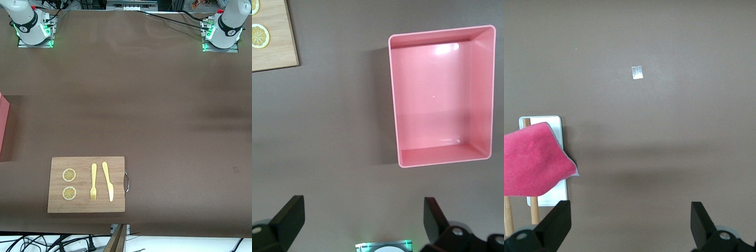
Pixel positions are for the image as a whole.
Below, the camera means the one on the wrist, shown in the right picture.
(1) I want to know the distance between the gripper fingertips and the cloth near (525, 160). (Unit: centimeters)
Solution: approximately 34.4 cm
